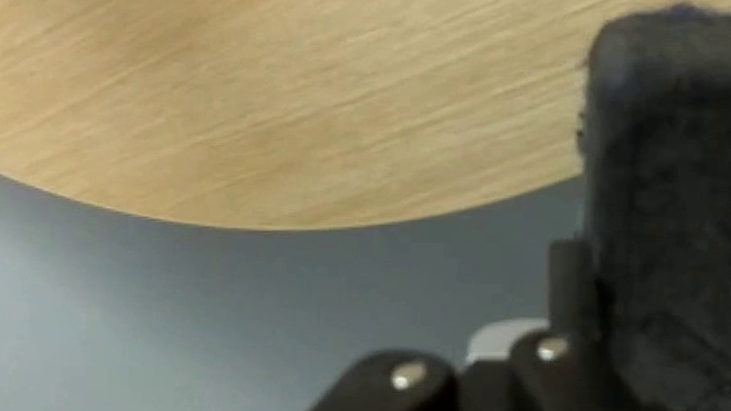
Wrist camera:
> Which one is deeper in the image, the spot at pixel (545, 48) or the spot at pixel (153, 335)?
The spot at pixel (153, 335)
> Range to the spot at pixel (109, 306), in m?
0.548m
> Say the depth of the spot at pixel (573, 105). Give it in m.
0.302m
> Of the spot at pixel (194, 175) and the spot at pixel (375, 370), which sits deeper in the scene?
The spot at pixel (194, 175)
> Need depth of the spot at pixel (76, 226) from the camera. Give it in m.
0.562m
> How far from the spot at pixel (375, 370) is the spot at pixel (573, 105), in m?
0.201m
